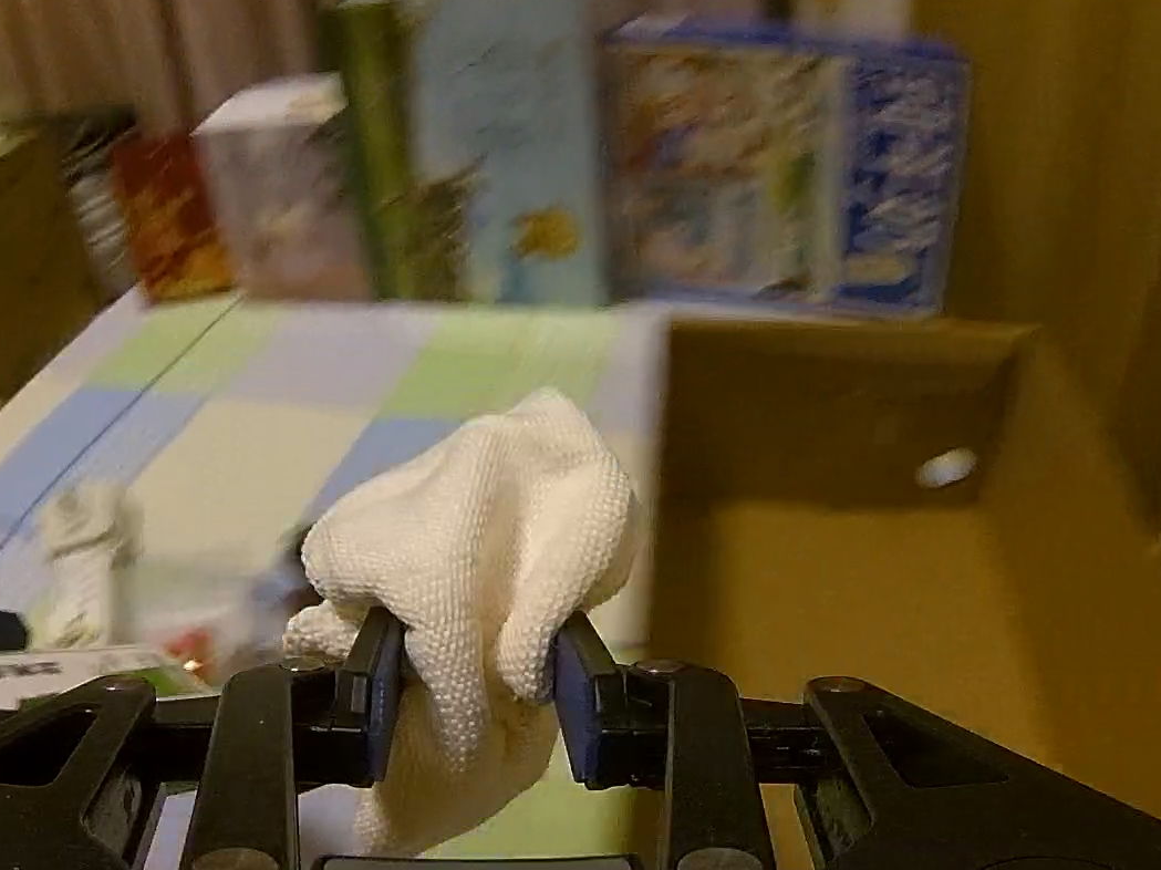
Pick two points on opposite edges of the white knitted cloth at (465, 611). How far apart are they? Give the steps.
True size ≈ 6.0 cm
Endpoints: (385, 474), (549, 754)
Apparent size = √((549 - 385)² + (754 - 474)²) = 324 px
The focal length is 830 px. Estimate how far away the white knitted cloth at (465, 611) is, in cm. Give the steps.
Distance from the camera = focal length × true size / apparent size = 830 × 6.0 / 324 = 15.4 cm
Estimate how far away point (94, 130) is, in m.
1.520
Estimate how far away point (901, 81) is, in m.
0.520
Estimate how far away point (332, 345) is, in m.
0.695
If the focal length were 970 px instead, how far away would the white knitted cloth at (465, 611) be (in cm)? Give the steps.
Distance from the camera = focal length × true size / apparent size = 970 × 6.0 / 324 = 18.0 cm
